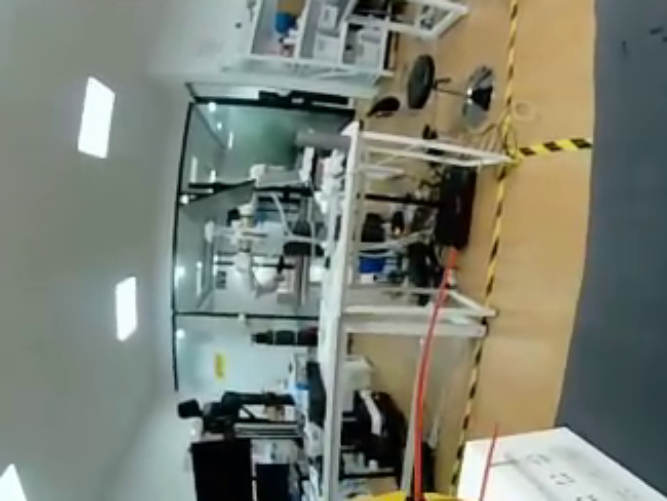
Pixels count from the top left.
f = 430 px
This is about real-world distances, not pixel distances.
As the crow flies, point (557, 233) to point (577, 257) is 16 cm.
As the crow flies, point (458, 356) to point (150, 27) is 425 cm.
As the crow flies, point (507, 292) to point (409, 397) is 145 cm.
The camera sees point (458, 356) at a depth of 221 cm.
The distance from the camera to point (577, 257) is 135 cm.
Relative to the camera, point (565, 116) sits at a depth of 146 cm.
